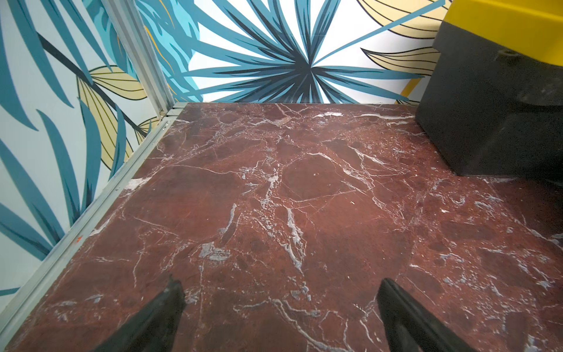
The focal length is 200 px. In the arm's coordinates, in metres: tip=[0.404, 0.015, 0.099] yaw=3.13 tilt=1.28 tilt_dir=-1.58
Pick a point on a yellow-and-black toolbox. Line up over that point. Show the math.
Yellow-and-black toolbox: pixel (493, 106)
Going straight down, the gripper lands at: (280, 328)
Offset right in the image ~ 0.219 m
Offset up in the image ~ 0.159 m
Image right, in the arm's axes = (cos(yaw), sin(yaw)) = (cos(3.13), sin(3.13)) = (-1.000, 0.012)
Image up, in the arm's axes = (-sin(yaw), cos(yaw)) = (-0.012, -1.000)
Move = offset right * image right + offset up * image up = 0.219 * (-1.000, 0.012) + 0.159 * (-0.012, -1.000) = (-0.221, -0.156) m
Target = tip + move = (0.404, 0.015) + (-0.221, -0.156) = (0.183, -0.141) m
Distance to move = sqrt((-0.221)**2 + (-0.156)**2) = 0.271 m
Already lined up (within 0.02 m)? 0.271 >= 0.02, so no
